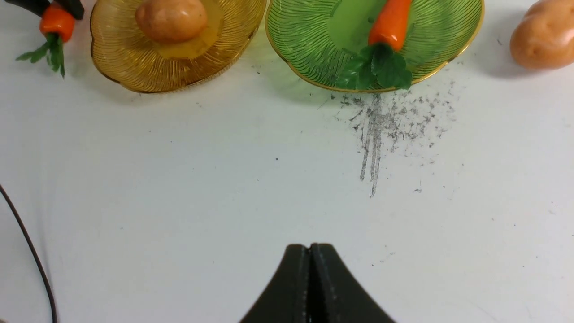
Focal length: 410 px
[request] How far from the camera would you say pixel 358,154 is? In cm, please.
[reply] The camera is 45.5 centimeters from pixel 358,154.
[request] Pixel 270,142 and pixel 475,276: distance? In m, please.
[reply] Roughly 0.260 meters in a straight line.
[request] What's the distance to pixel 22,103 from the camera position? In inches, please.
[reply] Approximately 23.5 inches.
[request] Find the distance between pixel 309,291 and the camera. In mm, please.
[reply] The depth is 98 millimeters.
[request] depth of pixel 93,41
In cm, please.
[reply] Estimated at 55.5 centimeters.
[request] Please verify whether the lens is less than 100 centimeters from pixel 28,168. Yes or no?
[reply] yes
